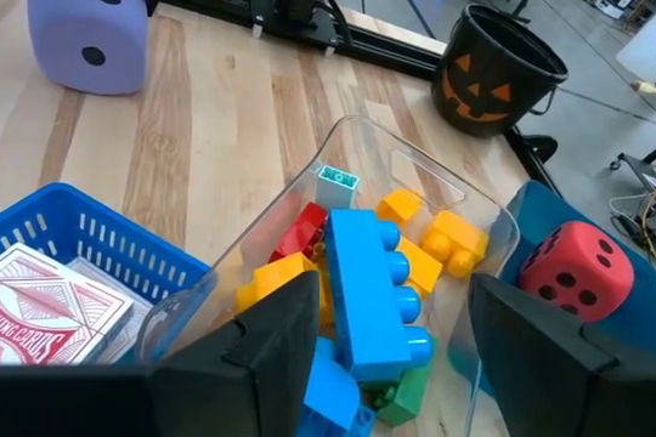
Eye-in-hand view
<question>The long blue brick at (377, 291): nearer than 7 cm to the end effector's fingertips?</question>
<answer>No</answer>
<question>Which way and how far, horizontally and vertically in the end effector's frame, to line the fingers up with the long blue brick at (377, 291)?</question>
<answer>Right 0.2 cm and down 8.5 cm</answer>
